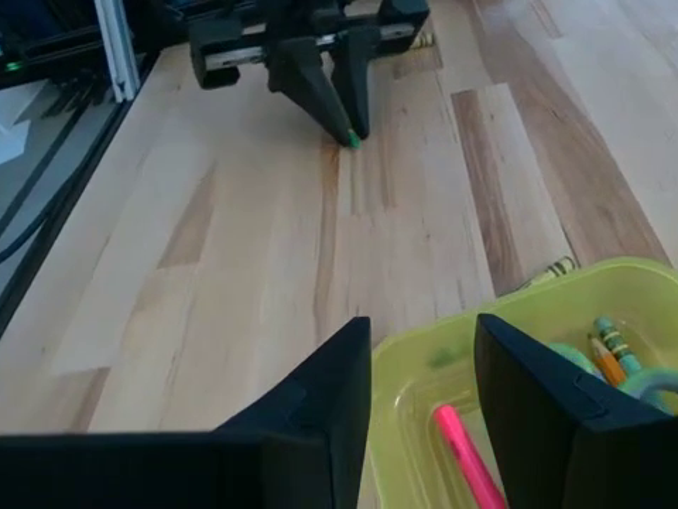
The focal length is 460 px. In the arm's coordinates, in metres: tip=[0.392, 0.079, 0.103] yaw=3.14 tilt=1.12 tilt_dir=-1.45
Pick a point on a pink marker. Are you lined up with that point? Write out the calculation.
Pink marker: pixel (479, 481)
Going straight down, the gripper lands at: (467, 465)
Error right in the picture ≈ 0.004 m
Error up in the picture ≈ -0.006 m
Picture right, in the arm's axes = (cos(yaw), sin(yaw)) = (cos(3.14), sin(3.14)) = (-1.000, 0.002)
Picture up, in the arm's axes = (-sin(yaw), cos(yaw)) = (-0.002, -1.000)
Move = error right × picture right + error up × picture up = 0.004 × (-1.000, 0.002) + (-0.006) × (-0.002, -1.000) = (-0.004, 0.006) m
Goal = tip + move = (0.392, 0.079) + (-0.004, 0.006) = (0.388, 0.085) m
Length of the move = √((-0.004)² + 0.006²) = 0.007 m
Lined up (within 0.02 m)? 0.007 < 0.02, so yes
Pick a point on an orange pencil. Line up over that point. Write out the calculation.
Orange pencil: pixel (609, 366)
Going straight down, the gripper lands at: (467, 465)
Error right in the picture ≈ 0.064 m
Error up in the picture ≈ 0.035 m
Picture right, in the arm's axes = (cos(yaw), sin(yaw)) = (cos(3.14), sin(3.14)) = (-1.000, 0.002)
Picture up, in the arm's axes = (-sin(yaw), cos(yaw)) = (-0.002, -1.000)
Move = error right × picture right + error up × picture up = 0.064 × (-1.000, 0.002) + 0.035 × (-0.002, -1.000) = (-0.064, -0.035) m
Goal = tip + move = (0.392, 0.079) + (-0.064, -0.035) = (0.328, 0.044) m
Length of the move = √((-0.064)² + (-0.035)²) = 0.073 m
Lined up before moving (within 0.02 m)? 0.073 ≥ 0.02, so no
